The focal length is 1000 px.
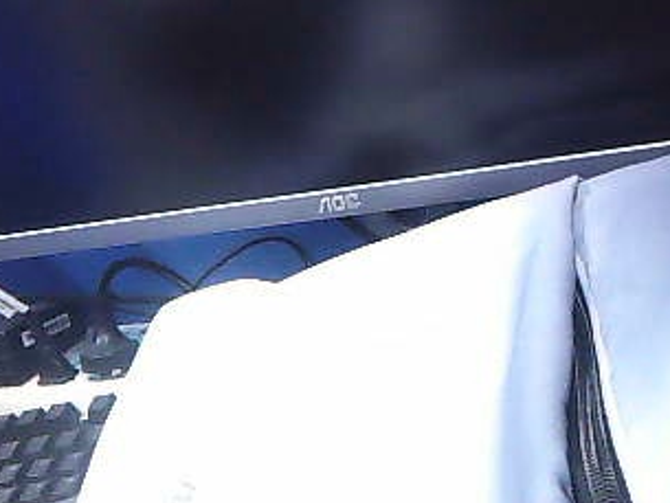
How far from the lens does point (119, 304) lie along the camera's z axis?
2.360 feet

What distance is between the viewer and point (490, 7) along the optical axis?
478 mm

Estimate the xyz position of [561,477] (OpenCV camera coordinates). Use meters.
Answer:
(0.055, 0.055, 0.243)

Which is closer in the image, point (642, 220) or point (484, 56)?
point (642, 220)

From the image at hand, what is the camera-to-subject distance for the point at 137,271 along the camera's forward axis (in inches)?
27.95

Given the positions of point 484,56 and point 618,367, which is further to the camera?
point 484,56

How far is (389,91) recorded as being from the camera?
0.513m

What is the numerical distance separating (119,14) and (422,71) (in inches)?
6.65

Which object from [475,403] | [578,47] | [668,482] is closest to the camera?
[668,482]

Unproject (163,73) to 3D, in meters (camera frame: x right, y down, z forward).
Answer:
(-0.094, -0.098, 0.550)

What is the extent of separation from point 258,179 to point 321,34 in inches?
3.72

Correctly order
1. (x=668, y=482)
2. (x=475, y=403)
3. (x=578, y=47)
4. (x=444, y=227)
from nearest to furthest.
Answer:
1. (x=668, y=482)
2. (x=475, y=403)
3. (x=444, y=227)
4. (x=578, y=47)

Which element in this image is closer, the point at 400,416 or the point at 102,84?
the point at 400,416

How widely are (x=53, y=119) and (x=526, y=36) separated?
0.278 meters

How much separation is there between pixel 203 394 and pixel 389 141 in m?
0.194

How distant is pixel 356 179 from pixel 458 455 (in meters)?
0.279

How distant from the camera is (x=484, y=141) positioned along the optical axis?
509 mm

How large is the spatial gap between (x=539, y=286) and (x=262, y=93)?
25.6 cm

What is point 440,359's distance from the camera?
1.059ft

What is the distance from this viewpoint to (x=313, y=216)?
55.7 centimetres

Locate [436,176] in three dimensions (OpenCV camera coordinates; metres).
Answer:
(0.053, -0.039, 0.524)

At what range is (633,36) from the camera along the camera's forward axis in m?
0.463

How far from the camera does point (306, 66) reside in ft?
1.712
